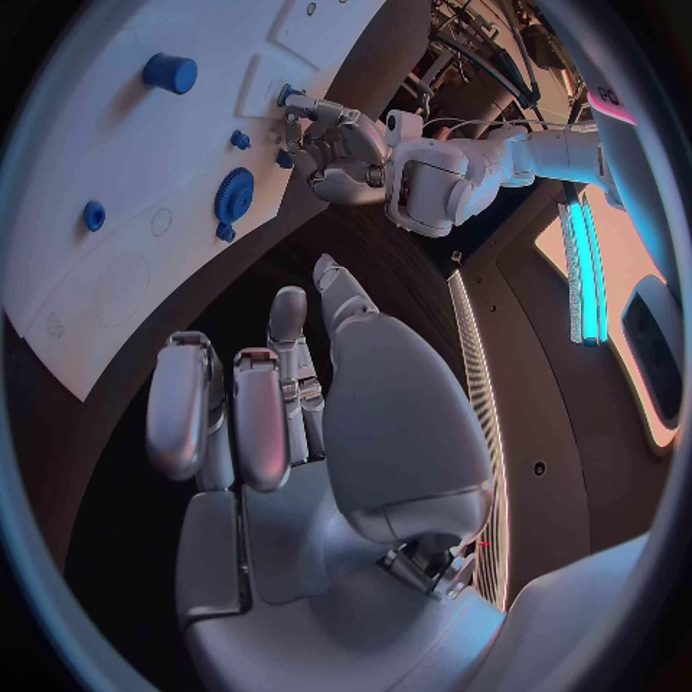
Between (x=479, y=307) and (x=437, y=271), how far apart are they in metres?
0.837

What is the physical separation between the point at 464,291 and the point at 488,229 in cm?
96.8

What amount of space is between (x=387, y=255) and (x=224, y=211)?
5.256ft

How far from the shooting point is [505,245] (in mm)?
1863

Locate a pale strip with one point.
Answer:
(477, 418)

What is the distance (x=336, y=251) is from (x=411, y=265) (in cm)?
110.4

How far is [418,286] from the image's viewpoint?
178.1 cm

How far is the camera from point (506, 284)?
1.637 metres

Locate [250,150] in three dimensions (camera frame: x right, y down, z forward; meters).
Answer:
(-0.106, -0.183, 0.168)

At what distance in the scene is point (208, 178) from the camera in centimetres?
14.0

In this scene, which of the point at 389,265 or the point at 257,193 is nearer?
the point at 257,193

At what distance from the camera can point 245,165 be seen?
0.179 meters

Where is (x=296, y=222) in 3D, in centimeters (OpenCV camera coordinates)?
(-12.7, -28.3, 50.6)

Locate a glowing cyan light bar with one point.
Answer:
(581, 265)

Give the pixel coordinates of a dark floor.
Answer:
(534,332)

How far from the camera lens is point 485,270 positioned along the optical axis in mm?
2035

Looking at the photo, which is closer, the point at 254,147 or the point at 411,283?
the point at 254,147

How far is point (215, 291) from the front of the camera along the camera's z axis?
309 millimetres

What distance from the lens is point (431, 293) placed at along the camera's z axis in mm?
1950

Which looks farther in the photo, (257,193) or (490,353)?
(490,353)
